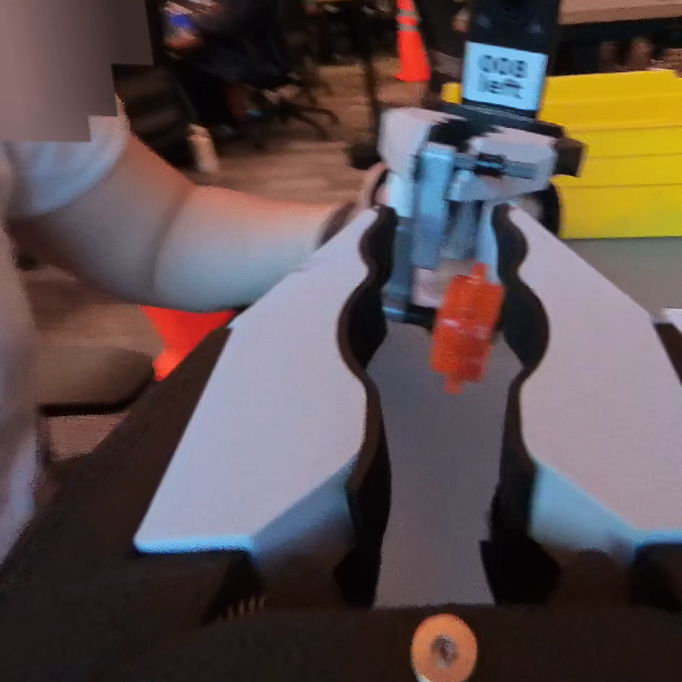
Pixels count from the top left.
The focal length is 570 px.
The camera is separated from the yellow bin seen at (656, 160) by 38.5 centimetres.
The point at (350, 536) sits 7.9 centimetres from the camera.
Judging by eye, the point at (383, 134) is 20.2 centimetres from the camera.
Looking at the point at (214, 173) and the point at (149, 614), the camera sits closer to the point at (149, 614).
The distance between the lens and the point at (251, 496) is 7.4 centimetres.
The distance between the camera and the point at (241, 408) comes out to 8.6 centimetres.
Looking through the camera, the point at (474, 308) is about 14.7 centimetres away.
